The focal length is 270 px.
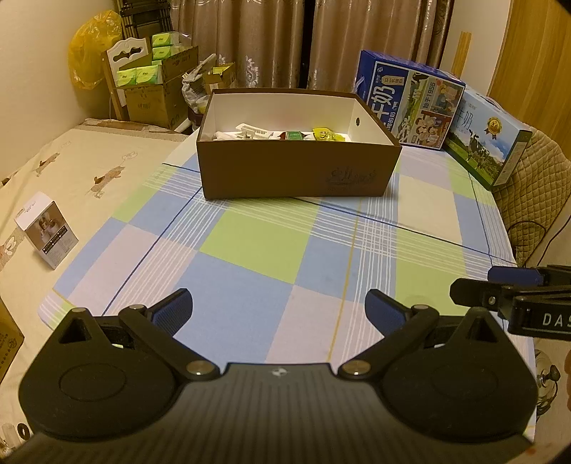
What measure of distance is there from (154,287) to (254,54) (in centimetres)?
171.5

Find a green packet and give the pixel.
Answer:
(294, 135)

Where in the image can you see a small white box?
[46,234]

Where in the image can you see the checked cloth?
(257, 250)

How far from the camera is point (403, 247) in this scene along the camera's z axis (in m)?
0.412

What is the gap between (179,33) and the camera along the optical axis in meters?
1.173

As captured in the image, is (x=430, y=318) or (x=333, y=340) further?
(x=333, y=340)

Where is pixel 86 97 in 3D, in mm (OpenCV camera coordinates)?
(-1221, -814, 1207)

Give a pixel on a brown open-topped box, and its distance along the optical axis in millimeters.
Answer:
(296, 171), 429 millimeters

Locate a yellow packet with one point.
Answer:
(327,136)

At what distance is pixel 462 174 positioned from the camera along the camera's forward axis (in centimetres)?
59.1

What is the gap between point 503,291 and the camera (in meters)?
0.119

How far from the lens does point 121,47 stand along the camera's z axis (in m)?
1.047

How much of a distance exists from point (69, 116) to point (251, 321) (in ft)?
5.691

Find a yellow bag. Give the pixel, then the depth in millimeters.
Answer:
(87, 54), 936 millimeters

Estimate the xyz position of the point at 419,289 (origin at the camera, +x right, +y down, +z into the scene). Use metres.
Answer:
(0.212, 0.095, 0.357)

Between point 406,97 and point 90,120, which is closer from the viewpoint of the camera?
point 406,97

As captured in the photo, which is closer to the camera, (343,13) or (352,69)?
(343,13)

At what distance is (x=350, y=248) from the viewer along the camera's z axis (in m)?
0.404

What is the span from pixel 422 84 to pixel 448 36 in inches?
37.55

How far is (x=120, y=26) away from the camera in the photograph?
3.375 feet

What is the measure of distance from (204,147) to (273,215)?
0.158 metres

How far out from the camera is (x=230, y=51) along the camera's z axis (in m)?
1.523
